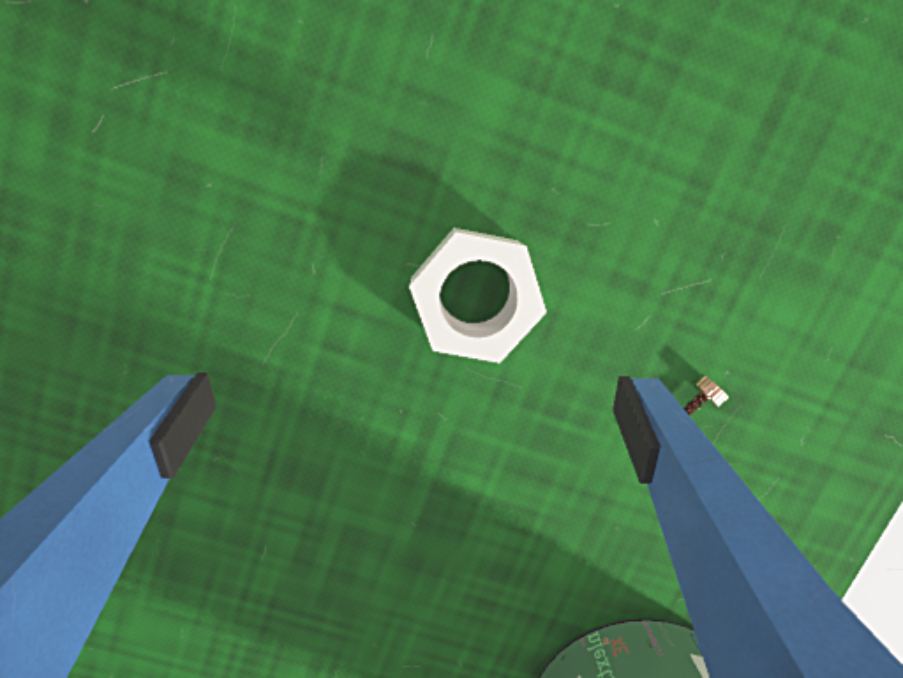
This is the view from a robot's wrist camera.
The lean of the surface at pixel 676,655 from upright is 0°.
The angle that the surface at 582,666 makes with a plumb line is 0°.
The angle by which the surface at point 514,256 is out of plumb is 90°.
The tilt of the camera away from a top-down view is 15°.
